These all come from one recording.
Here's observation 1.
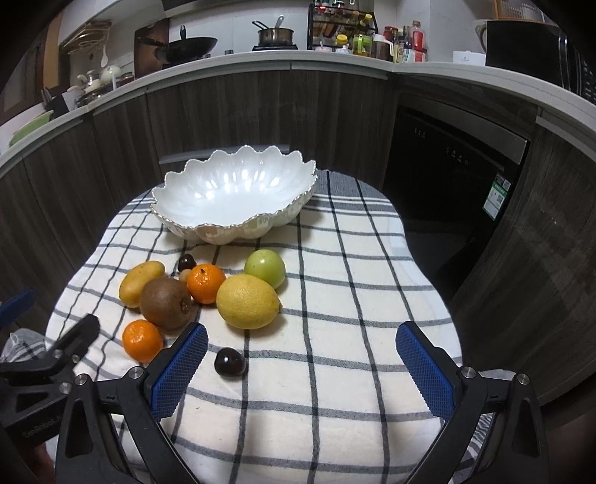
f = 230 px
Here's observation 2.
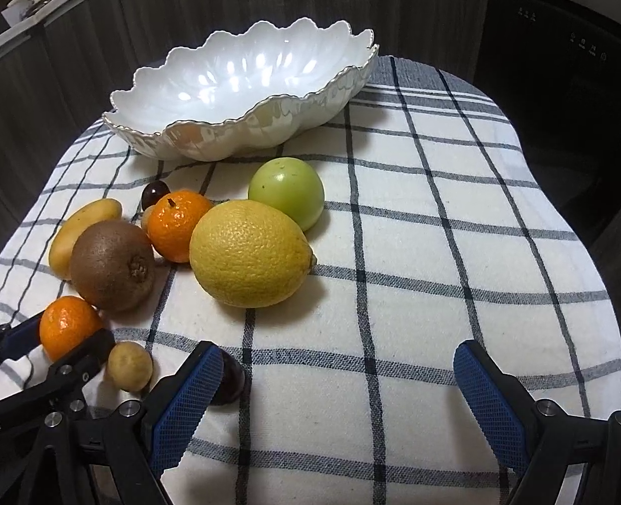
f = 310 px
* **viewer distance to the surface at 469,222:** 190 millimetres.
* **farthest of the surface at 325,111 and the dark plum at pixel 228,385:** The surface at 325,111.
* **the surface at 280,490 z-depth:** 108 millimetres.
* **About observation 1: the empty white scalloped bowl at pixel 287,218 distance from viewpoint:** 307 millimetres.
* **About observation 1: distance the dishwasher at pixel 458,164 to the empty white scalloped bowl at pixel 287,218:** 429 millimetres.
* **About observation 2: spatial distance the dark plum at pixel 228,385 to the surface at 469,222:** 177 millimetres.
